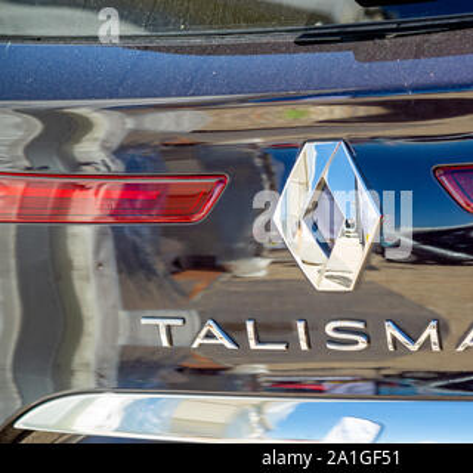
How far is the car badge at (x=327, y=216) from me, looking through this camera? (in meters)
0.904 meters
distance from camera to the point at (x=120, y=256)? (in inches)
37.5 inches
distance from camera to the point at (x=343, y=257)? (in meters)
0.910 meters
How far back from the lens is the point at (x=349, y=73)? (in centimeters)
92.4 centimeters
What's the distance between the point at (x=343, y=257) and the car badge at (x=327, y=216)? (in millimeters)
40 millimeters
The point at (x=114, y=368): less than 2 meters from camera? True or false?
True
